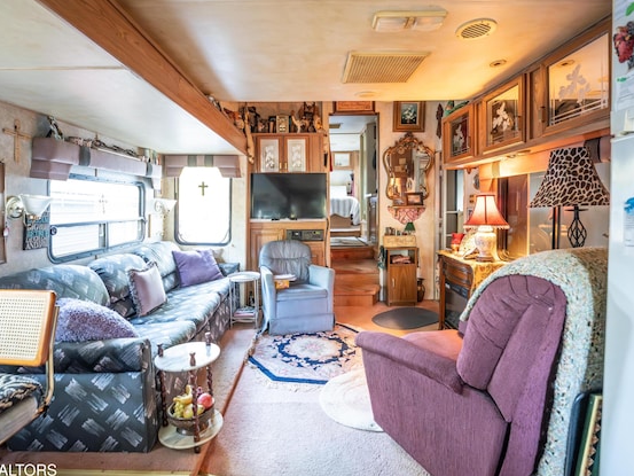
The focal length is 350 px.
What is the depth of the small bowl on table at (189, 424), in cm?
189.9
